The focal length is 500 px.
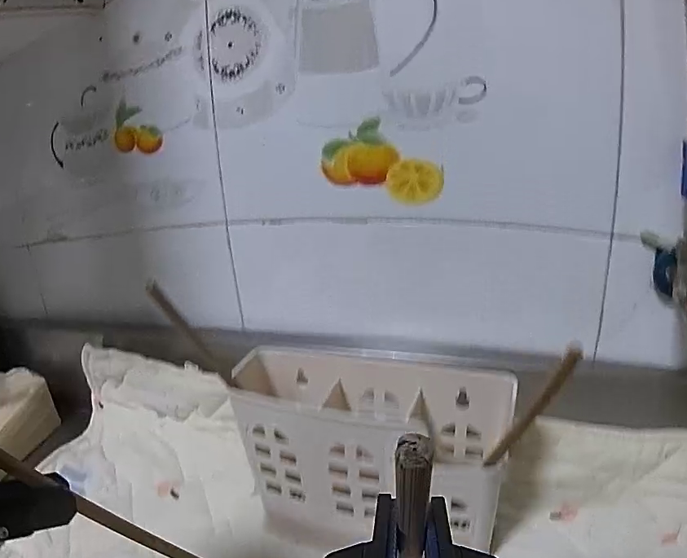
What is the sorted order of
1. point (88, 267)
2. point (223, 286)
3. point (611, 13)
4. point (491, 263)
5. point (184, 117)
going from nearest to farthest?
1. point (611, 13)
2. point (491, 263)
3. point (184, 117)
4. point (223, 286)
5. point (88, 267)

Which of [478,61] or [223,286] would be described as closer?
[478,61]

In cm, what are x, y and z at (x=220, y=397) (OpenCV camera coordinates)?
(-12.1, 11.1, 47.0)

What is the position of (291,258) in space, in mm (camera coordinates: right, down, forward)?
(-47, -19, 452)

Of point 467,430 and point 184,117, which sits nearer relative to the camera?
point 467,430

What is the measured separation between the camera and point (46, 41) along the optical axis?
452 mm

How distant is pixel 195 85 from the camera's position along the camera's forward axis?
1.380 feet

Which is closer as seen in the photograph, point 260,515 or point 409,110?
point 409,110

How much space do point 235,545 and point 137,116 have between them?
16.01 inches

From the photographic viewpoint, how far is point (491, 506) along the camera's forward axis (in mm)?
299

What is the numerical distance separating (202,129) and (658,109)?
373 mm

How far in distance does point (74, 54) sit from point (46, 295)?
1.035ft

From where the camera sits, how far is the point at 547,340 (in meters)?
0.395

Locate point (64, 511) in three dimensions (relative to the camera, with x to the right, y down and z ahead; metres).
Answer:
(-0.127, 0.094, 0.180)

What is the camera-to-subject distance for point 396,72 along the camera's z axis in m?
0.363

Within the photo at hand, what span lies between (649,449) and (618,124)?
0.269 metres

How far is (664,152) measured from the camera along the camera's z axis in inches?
12.22

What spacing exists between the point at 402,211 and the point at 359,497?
223 mm

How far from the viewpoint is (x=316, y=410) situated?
30.4 centimetres

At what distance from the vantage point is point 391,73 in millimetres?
364

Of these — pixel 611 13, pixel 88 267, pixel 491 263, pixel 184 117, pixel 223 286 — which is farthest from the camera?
pixel 88 267

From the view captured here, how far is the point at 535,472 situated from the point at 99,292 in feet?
1.686

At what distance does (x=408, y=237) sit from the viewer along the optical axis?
0.408m
